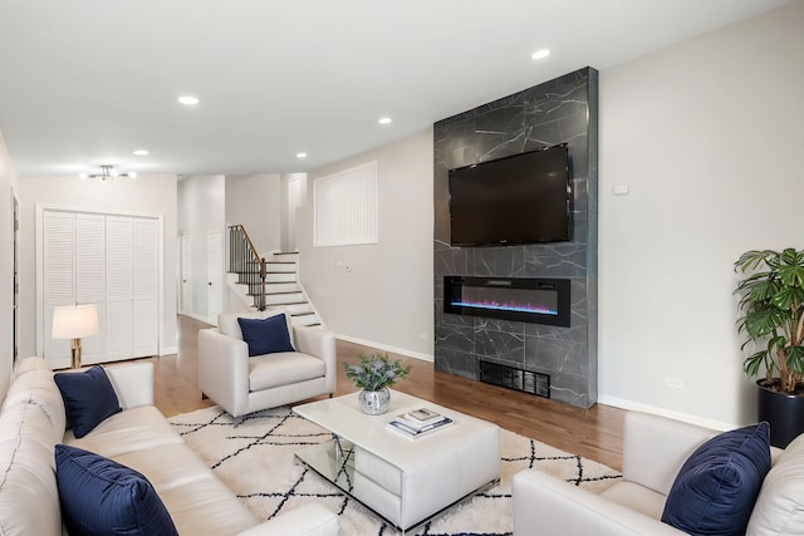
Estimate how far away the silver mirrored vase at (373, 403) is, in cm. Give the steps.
Endpoints: (358, 401), (391, 401)
Actual size ≈ 19.4 cm
Size in pixels = 391 - 358 = 33 px
Focal length ≈ 430 px
Depth = focal length × actual size / size in pixels = 430 × 19.4 / 33 = 252.8 cm
